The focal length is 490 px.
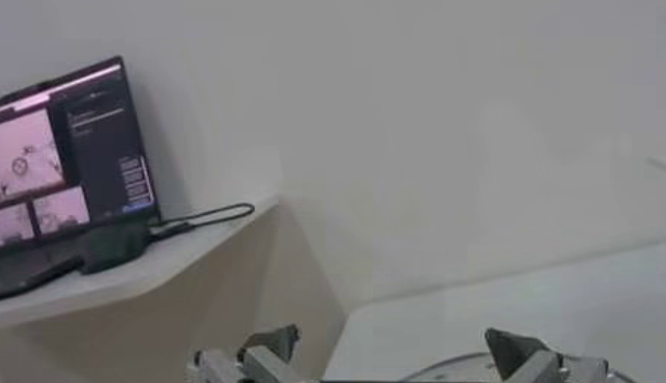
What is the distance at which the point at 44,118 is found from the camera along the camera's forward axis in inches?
31.52

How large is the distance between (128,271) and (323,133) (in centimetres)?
34.7

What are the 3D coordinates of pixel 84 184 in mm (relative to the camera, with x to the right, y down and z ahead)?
(-384, -9, 789)

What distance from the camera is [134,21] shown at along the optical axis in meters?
0.769

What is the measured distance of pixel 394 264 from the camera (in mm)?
736

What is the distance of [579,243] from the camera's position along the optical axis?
65.5 cm

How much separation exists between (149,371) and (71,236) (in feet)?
0.930

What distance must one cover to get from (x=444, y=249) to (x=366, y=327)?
6.46 inches

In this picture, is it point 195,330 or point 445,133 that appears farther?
point 195,330

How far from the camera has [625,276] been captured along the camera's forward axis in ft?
1.852

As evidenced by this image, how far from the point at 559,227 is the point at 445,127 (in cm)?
21.5

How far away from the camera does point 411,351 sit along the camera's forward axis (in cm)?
56.8

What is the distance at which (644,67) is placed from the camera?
1.958 ft

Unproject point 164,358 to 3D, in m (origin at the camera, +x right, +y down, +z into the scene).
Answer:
(-0.300, 0.299, 0.878)

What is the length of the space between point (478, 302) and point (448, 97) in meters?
0.283

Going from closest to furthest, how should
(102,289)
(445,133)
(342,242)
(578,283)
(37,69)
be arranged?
(102,289) → (578,283) → (445,133) → (342,242) → (37,69)

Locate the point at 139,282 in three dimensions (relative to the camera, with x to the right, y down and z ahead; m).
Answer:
(-0.172, 0.082, 0.446)

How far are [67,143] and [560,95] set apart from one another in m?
0.736

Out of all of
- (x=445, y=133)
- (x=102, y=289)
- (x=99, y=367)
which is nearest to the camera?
(x=102, y=289)

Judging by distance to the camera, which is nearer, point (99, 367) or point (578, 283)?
point (578, 283)

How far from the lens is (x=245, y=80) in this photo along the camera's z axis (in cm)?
74.2

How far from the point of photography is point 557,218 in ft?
2.157
